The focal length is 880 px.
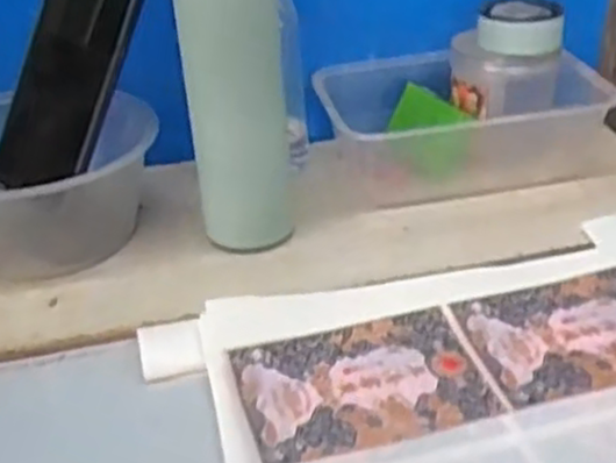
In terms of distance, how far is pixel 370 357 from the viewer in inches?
19.95

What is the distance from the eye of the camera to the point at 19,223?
0.582 m

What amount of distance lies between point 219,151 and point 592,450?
11.64 inches

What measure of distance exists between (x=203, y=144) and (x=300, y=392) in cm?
18.6

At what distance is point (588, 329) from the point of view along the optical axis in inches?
20.48

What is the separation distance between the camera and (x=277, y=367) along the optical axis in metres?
0.503

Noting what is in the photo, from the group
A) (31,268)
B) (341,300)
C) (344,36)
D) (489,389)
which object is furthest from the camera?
(344,36)

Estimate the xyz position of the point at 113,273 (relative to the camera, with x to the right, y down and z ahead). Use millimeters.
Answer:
(-131, 29, 595)

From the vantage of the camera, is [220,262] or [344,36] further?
[344,36]

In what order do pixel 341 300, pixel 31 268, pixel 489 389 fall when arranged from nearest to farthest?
1. pixel 489 389
2. pixel 341 300
3. pixel 31 268

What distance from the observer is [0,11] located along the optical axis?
2.066 ft

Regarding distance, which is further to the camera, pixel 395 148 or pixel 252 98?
pixel 395 148

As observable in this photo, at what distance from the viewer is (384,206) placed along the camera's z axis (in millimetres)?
659

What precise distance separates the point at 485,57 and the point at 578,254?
176 millimetres

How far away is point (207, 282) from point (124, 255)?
0.077 meters

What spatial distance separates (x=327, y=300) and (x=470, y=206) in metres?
0.165

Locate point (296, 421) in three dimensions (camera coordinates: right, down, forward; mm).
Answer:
(-6, 102, 466)

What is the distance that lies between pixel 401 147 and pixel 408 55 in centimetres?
11.8

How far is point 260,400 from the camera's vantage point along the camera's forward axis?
0.480 m

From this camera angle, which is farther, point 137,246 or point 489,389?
point 137,246

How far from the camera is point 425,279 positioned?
566 mm

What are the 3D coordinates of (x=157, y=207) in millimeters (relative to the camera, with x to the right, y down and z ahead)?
(-113, -17, 663)

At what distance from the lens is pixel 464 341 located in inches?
20.23
